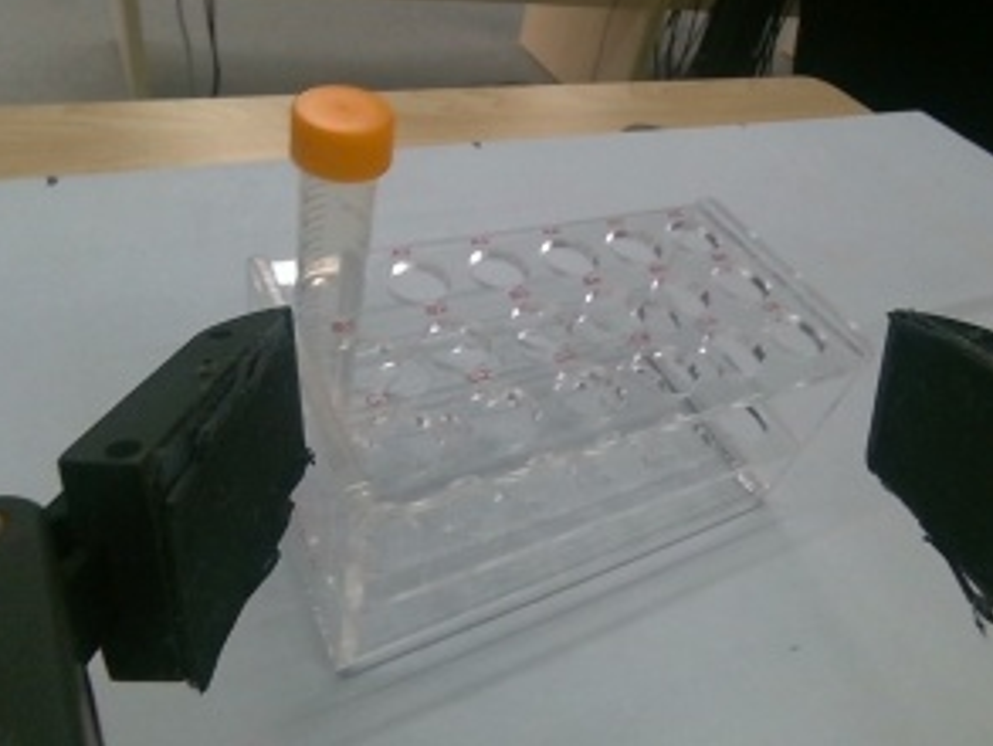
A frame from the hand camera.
1. Give your best guess for how wide the orange cap located at (343, 116) is. Tell me briefly.
About 1.9 cm across.
2. Please tell me the depth of the orange cap located at (343, 116) as seen from the camera. Tell me briefly.
Depth: 14.6 cm.
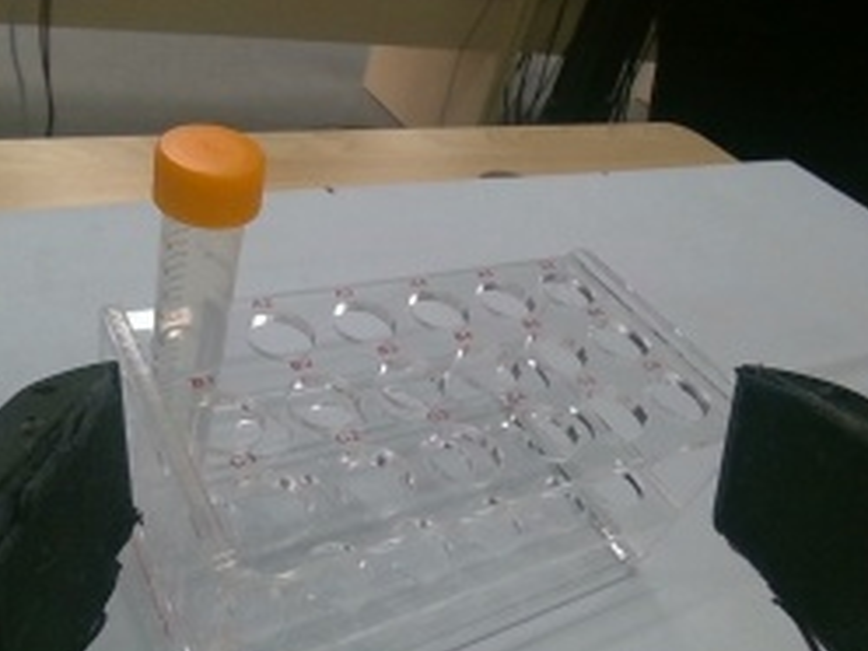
3. Please tell me the depth of the orange cap located at (208, 159) as seen from the camera. Tell me briefly.
Depth: 13.9 cm.
